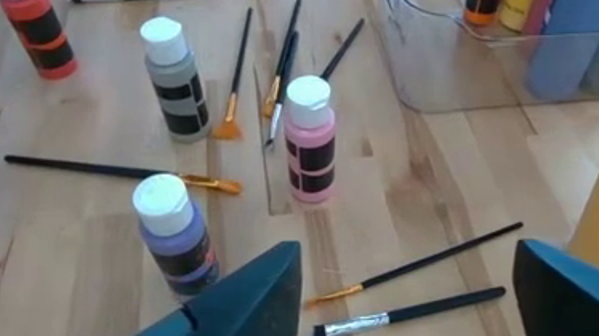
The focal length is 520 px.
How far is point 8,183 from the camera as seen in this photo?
416 millimetres

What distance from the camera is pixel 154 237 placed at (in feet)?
0.933

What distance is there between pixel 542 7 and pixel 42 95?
44.2cm

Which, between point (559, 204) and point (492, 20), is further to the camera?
point (492, 20)

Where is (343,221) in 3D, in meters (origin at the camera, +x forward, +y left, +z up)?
(0.379, -0.033, -0.039)

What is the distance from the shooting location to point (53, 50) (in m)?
0.468

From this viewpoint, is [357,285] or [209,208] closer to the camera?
[357,285]

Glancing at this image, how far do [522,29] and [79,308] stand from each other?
0.445 m

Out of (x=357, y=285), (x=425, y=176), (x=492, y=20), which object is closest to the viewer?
(x=357, y=285)

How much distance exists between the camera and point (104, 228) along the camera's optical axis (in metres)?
0.387

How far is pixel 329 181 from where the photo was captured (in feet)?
1.241

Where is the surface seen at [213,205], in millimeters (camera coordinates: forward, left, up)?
(394, 61, -28)

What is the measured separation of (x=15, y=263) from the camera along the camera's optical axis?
14.66 inches

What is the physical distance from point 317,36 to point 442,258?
0.865 feet

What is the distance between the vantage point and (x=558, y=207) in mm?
377

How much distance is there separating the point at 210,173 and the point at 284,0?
235 mm

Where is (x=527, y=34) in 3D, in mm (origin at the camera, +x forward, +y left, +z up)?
(475, -218, 128)

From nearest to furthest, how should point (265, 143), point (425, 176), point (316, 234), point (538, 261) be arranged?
point (538, 261) < point (316, 234) < point (425, 176) < point (265, 143)

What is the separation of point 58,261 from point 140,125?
5.06 inches

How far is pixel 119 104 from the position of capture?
464mm

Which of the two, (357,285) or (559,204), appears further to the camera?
(559,204)

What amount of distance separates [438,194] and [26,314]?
0.288 metres

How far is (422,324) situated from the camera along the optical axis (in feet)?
1.071
